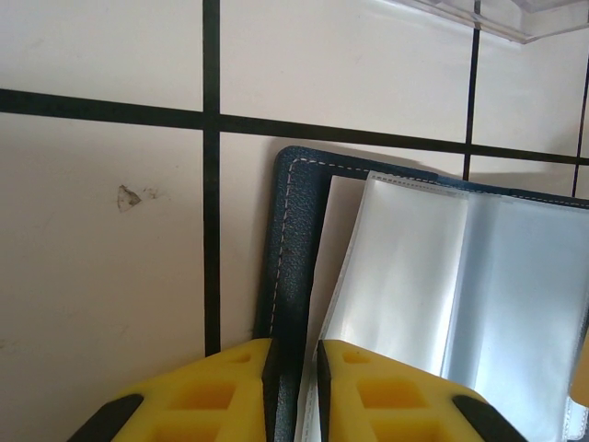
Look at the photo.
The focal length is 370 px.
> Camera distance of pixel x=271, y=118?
~90 mm
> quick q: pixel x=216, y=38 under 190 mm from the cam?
yes
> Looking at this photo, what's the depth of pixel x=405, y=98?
~114 mm
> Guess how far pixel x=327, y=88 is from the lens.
~98 mm
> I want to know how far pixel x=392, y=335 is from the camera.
~110 mm
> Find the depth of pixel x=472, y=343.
~136 mm
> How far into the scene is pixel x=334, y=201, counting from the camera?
~98 mm
